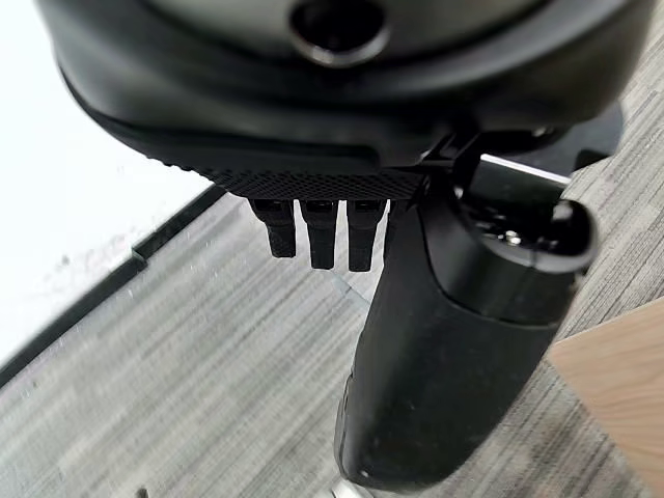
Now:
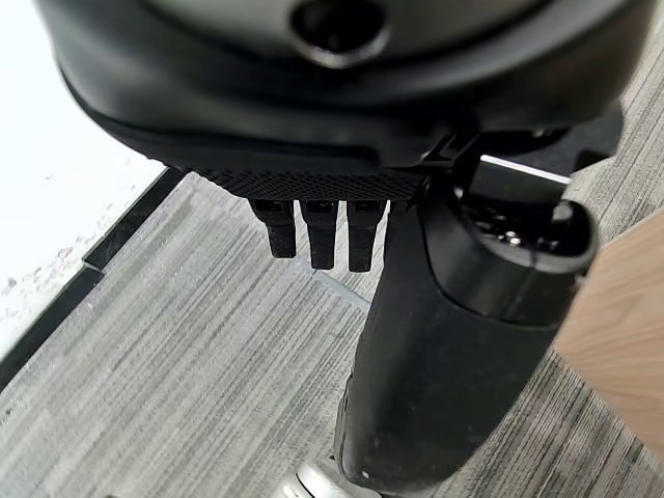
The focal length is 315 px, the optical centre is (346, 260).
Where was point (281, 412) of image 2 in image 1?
[300, 423]
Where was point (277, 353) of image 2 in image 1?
[303, 364]
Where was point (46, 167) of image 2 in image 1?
[120, 160]
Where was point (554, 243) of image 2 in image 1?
on the gripper
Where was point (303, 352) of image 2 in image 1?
[328, 367]
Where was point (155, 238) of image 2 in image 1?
[201, 237]
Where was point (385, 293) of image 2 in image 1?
on the gripper
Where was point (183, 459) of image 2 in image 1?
[199, 457]
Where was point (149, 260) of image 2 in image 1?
[193, 258]
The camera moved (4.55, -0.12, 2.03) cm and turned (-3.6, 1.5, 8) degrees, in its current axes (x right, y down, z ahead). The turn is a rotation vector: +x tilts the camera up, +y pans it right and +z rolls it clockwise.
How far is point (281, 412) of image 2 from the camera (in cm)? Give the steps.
Same point in image 1: (300, 423)
Lens distortion: small
Without the rotation = (300, 423) rotated by (3.6, -1.5, -8) degrees = (314, 404)
Shift in x = 314 − 281 = 33 px
Pixels from centre = 314 − 346 = -32 px
Depth = (focal length × move right − pixels from centre × move ahead) ÷ shift = (315 × 4.55 − (-32) × 2.03) ÷ 33 = (1433.25 − (-64.96)) ÷ 33 = 1498.21 ÷ 33 = 45.4 cm
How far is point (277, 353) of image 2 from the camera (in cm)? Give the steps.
Same point in image 1: (303, 364)
Lens distortion: small
Without the rotation = (303, 364) rotated by (3.6, -1.5, -8) degrees = (309, 348)
Shift in x = 309 − 277 = 32 px
Pixels from centre = 309 − 346 = -37 px
Depth = (focal length × move right − pixels from centre × move ahead) ÷ shift = (315 × 4.55 − (-37) × 2.03) ÷ 32 = (1433.25 − (-75.11)) ÷ 32 = 1508.36 ÷ 32 = 47.1 cm
